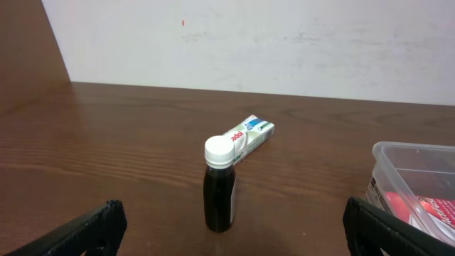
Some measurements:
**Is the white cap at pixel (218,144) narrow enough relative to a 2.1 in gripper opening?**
Yes

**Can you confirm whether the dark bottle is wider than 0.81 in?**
Yes

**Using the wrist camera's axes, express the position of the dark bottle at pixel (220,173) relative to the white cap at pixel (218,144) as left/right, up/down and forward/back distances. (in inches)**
Right 0.1 in / down 1.1 in / forward 0.1 in

